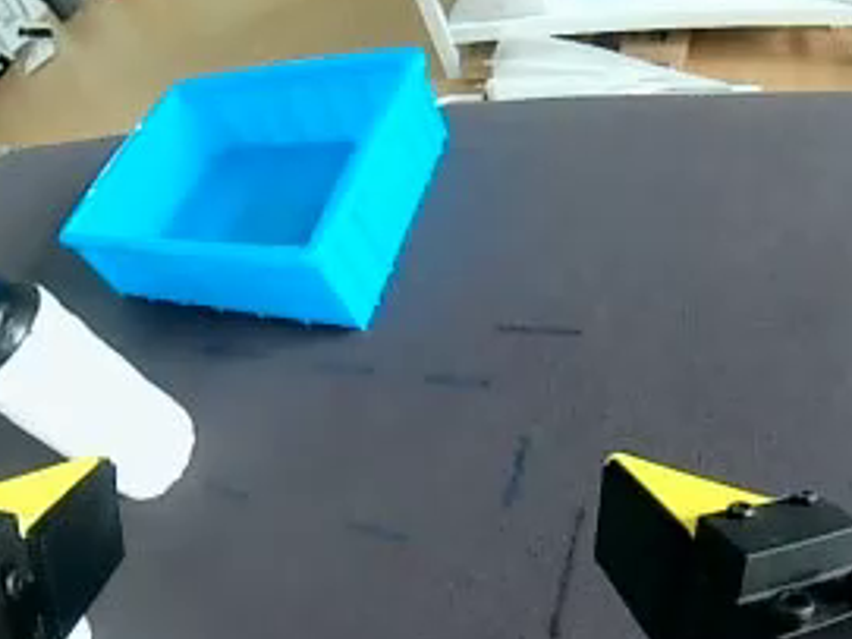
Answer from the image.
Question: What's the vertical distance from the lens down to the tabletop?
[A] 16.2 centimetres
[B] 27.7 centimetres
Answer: B

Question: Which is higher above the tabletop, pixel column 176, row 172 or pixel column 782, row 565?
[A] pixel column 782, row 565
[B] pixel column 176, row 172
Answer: A

